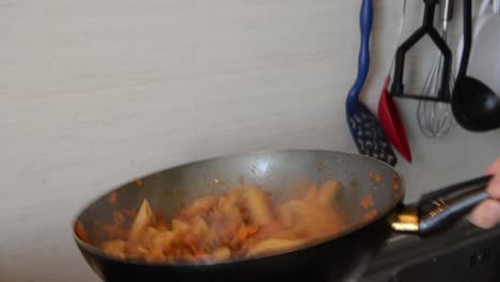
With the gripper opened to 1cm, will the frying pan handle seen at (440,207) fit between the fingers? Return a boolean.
false
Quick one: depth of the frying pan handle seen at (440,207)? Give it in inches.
~29.4in
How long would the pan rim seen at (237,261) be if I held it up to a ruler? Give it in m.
~0.266m
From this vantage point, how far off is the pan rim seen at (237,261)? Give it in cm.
~68.0cm
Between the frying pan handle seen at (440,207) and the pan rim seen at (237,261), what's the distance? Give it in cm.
~18.5cm
